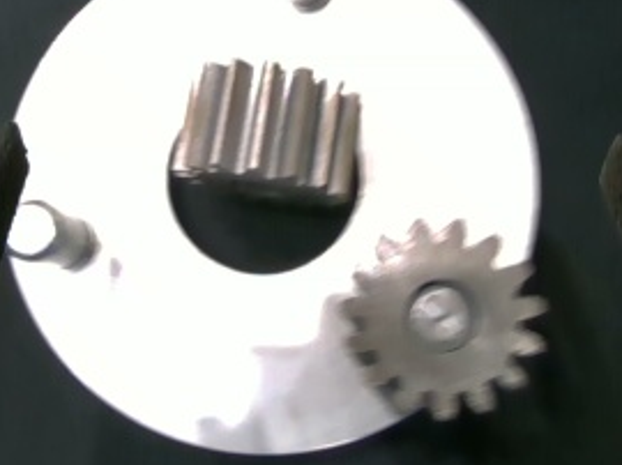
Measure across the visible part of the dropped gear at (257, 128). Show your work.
Actual span ≈ 3.9 cm
Endpoints: (186, 113), (355, 149)
Span in the image = √((355 - 186)² + (149 - 113)²) = 173 px
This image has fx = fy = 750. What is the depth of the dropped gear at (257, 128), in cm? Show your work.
Depth = focal length × actual span / span in the image = 750 × 3.9 / 173 = 16.9 cm
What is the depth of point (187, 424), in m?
0.18
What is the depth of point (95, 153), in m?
0.20
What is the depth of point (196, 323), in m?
0.19
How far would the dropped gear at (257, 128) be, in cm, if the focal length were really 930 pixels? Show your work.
Depth = focal length × actual span / span in the image = 930 × 3.9 / 173 = 21.0 cm
